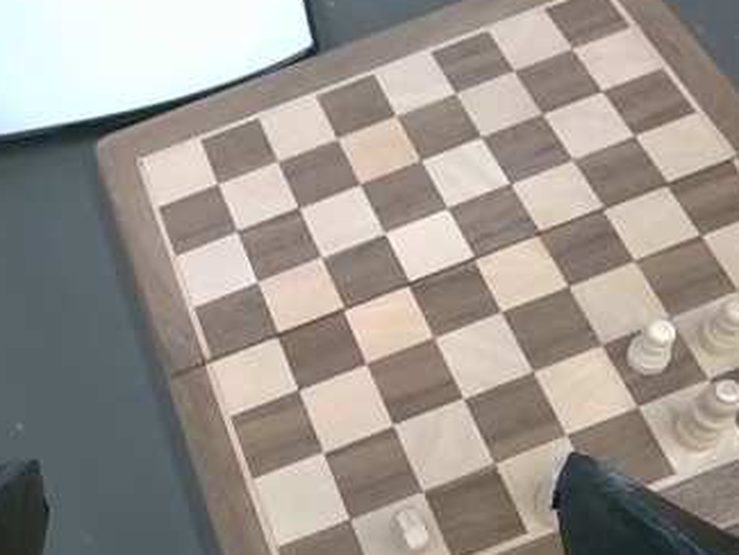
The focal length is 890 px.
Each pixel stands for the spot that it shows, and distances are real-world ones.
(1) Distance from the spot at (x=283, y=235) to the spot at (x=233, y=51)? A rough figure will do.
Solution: About 13cm
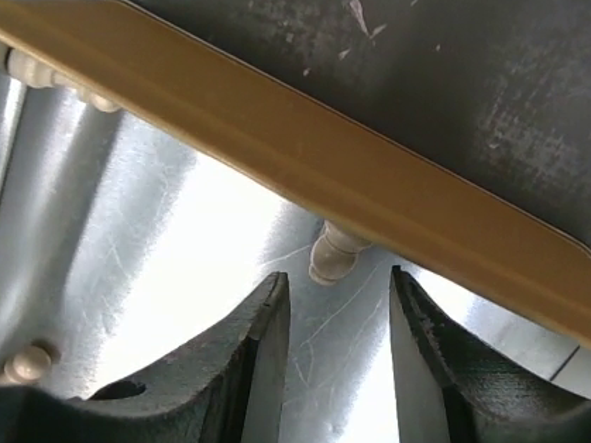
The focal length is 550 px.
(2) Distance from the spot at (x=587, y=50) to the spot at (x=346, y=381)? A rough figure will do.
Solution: About 12cm
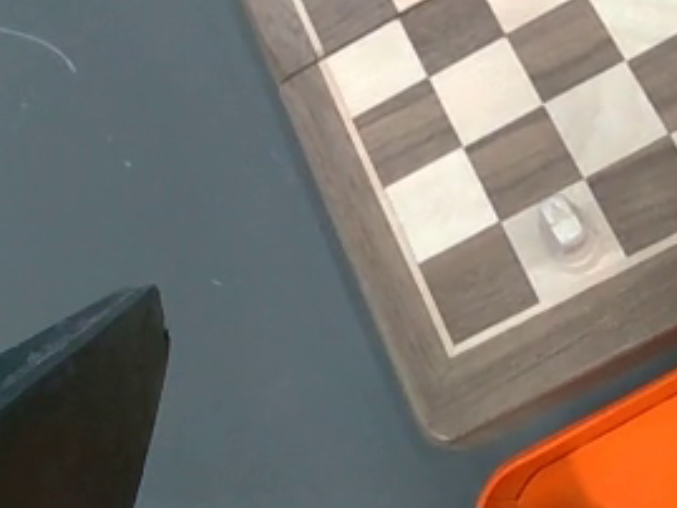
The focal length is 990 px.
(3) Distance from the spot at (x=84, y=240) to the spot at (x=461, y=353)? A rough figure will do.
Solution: About 17cm
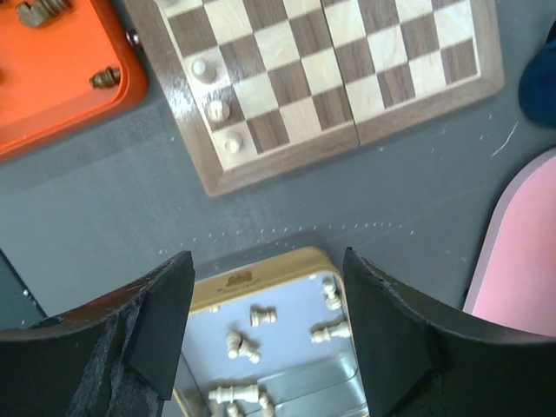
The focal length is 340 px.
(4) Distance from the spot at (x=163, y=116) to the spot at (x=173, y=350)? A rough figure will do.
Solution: About 24cm
